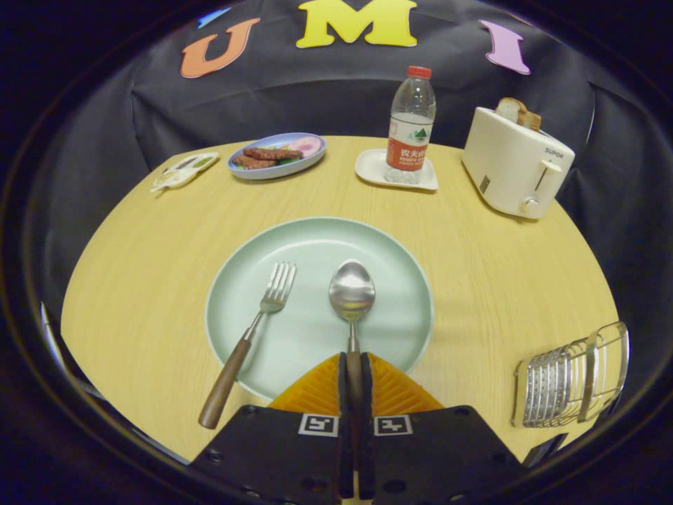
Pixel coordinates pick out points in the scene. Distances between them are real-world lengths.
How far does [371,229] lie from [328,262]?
0.062 metres

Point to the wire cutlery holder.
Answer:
[570, 379]

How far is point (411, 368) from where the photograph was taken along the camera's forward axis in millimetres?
142

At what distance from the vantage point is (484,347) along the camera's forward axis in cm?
16.6

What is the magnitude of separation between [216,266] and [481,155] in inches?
17.86

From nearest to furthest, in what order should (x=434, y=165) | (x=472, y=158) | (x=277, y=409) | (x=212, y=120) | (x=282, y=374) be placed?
(x=277, y=409)
(x=282, y=374)
(x=472, y=158)
(x=434, y=165)
(x=212, y=120)

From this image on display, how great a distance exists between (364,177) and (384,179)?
0.120 ft

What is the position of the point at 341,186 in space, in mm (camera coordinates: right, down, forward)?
(6, -123, 357)

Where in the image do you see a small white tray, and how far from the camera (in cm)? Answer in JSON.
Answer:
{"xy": [371, 168], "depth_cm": 38.7}

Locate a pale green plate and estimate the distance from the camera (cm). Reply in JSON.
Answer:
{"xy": [388, 252], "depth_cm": 23.1}

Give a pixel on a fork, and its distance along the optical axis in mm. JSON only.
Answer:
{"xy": [231, 367], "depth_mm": 133}

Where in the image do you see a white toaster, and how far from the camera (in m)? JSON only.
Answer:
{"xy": [514, 168], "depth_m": 0.222}

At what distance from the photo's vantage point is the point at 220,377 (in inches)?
4.79

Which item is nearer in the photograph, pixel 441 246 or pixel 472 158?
pixel 441 246

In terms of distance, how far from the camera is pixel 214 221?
12.22 inches

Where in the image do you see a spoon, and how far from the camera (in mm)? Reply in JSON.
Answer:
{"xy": [352, 291], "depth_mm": 198}

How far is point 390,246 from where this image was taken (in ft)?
0.757

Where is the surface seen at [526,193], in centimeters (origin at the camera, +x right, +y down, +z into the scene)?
(28.3, -10.5, 23.8)

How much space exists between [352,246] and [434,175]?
0.232 m

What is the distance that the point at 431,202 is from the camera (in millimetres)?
321

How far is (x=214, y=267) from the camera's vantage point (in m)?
0.251

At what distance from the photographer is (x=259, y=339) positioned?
0.184m

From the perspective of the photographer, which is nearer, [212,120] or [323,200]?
[323,200]
